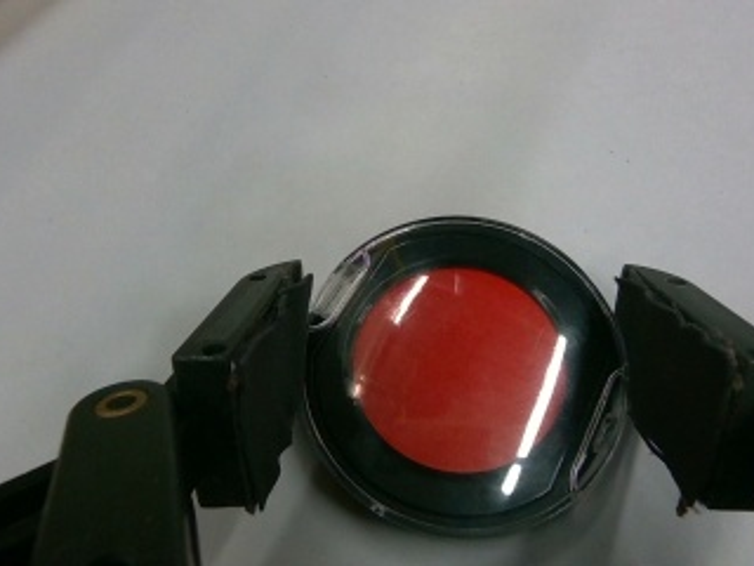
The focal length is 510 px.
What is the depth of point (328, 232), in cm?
11.8
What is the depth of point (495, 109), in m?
0.14
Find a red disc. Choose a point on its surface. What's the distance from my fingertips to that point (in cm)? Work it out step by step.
Where the fingertips would meet: pixel (456, 317), depth ≈ 11.4 cm
Red disc: pixel (458, 347), depth ≈ 9.0 cm
Forward = object depth - fingertip depth = 9.0 - 11.4 = -2.4 cm
Right of the fingertips ≈ -0.2 cm
Down from the fingertips ≈ 0.4 cm
Total distance = sqrt(forward^2 + right^2 + down^2) = sqrt((-2.4)^2 + (-0.2)^2 + 0.4^2) = 2.4 cm
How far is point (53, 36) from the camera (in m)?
0.15
